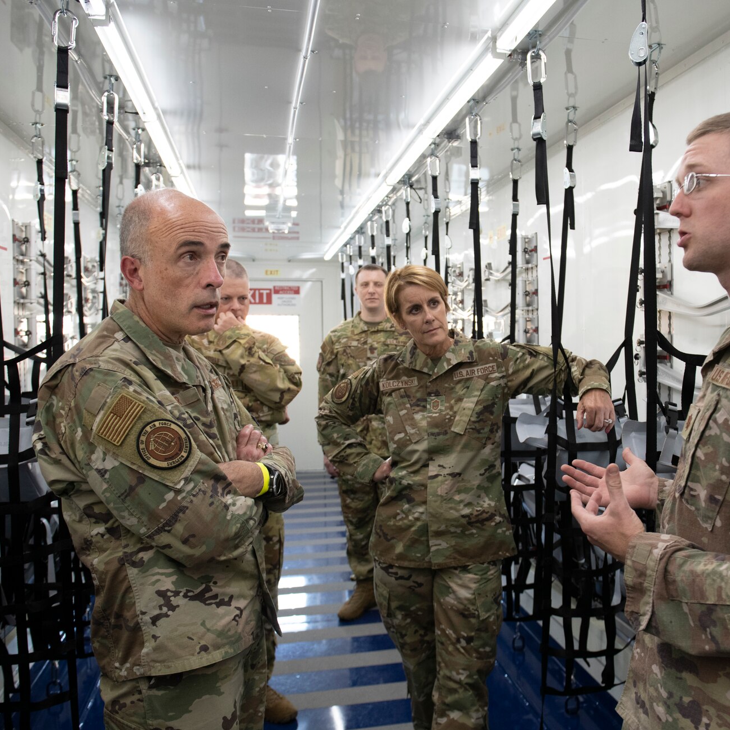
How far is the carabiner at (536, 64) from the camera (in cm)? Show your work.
Opposite edges: (536, 47), (536, 83)
True size ~ 13.1 cm
Apparent size = 83 - 47 = 36 px
Focal length ~ 650 px
Depth = focal length * true size / apparent size = 650 * 13.1 / 36 = 236.5 cm
